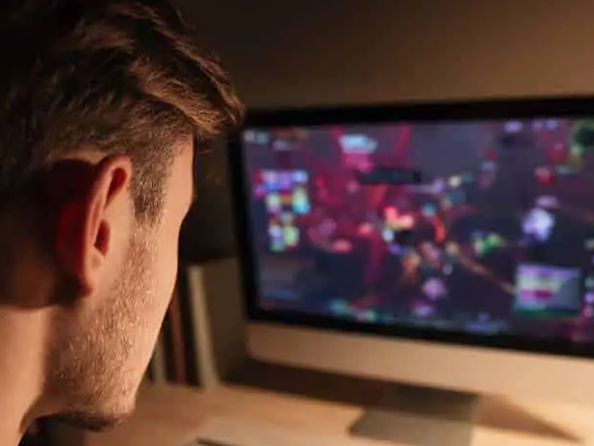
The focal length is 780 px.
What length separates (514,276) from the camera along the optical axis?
1.16m

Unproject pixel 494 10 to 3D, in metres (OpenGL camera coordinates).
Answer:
(0.34, 0.37, -1.33)

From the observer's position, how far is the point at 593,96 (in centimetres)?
103

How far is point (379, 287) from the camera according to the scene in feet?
4.19

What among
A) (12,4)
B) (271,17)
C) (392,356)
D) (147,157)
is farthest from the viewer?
(271,17)

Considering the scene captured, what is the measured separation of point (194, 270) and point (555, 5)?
31.2 inches

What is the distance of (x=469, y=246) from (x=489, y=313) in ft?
0.36

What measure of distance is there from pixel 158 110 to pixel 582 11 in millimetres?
879

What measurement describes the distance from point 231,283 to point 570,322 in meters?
0.68

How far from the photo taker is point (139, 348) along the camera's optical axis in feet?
2.47

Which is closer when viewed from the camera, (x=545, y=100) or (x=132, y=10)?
(x=132, y=10)

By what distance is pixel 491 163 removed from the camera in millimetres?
1132

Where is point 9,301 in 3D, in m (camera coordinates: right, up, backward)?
(-0.22, -0.06, -0.60)

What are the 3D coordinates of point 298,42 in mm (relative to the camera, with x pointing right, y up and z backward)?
(4, 357, -1534)

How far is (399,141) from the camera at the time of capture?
46.9 inches

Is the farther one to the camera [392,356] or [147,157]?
[392,356]

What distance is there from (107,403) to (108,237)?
0.18 metres

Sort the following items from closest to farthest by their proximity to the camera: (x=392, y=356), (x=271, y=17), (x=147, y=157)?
(x=147, y=157) < (x=392, y=356) < (x=271, y=17)

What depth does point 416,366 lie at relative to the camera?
1272 millimetres

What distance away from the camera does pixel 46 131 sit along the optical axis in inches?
23.0

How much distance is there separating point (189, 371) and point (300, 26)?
702mm

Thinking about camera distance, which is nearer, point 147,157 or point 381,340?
point 147,157

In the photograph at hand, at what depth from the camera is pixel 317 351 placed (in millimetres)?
1363
